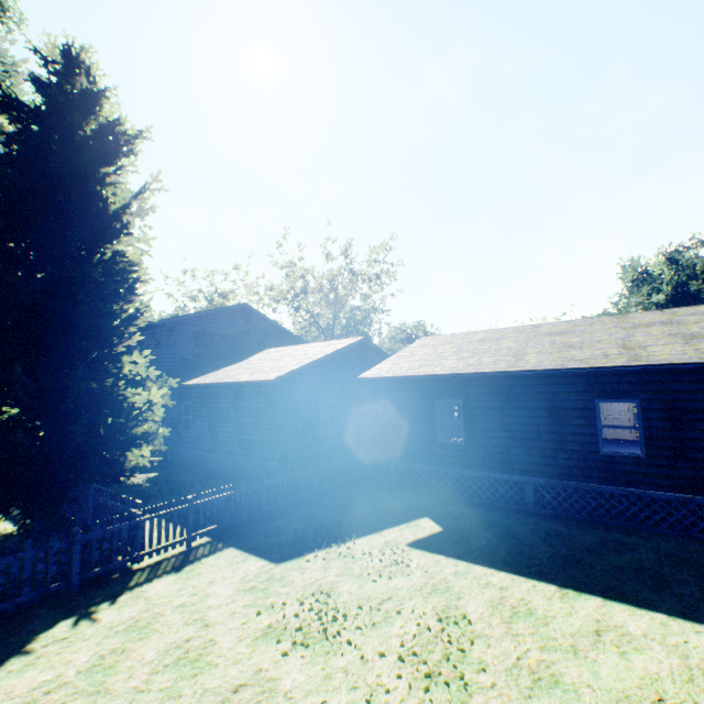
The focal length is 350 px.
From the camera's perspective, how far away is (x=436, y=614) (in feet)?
20.8

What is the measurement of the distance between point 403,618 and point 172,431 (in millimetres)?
17323

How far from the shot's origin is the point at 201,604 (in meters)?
6.81

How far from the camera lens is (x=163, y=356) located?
819 inches

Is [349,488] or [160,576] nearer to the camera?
[160,576]

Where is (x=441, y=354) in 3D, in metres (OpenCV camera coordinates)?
(3.69, 0.11, 14.50)

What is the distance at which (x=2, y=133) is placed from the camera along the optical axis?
10531 millimetres

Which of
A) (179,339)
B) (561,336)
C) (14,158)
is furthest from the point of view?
(179,339)

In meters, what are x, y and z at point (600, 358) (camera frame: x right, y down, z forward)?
(7.01, 0.17, 9.95)

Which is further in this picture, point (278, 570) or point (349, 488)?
point (349, 488)

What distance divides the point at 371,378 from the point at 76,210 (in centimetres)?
1088

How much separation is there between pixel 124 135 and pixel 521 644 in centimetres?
1670

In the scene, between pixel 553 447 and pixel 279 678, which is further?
pixel 553 447

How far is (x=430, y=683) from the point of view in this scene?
4.86 metres

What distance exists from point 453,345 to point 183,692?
13662mm

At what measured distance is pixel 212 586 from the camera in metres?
7.42

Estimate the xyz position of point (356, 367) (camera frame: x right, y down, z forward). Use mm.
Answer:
(264, 850, 18750)

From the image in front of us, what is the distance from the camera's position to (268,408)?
15.1m

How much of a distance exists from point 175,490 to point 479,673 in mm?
13587

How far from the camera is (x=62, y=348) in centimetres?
993

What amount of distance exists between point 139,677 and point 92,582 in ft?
12.1

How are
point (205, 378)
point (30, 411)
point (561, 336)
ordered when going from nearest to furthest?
point (30, 411) → point (561, 336) → point (205, 378)

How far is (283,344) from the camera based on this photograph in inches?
1107
